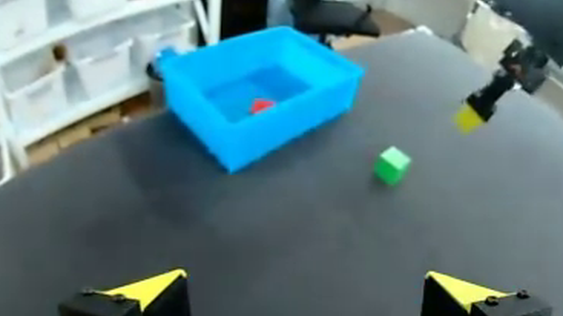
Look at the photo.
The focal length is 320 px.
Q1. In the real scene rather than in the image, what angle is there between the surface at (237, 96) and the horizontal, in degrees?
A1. 3 degrees

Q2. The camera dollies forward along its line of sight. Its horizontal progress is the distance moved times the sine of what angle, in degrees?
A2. 45 degrees

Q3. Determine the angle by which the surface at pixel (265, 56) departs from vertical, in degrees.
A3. 4 degrees

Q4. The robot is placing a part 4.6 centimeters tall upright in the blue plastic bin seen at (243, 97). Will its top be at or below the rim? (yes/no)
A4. yes

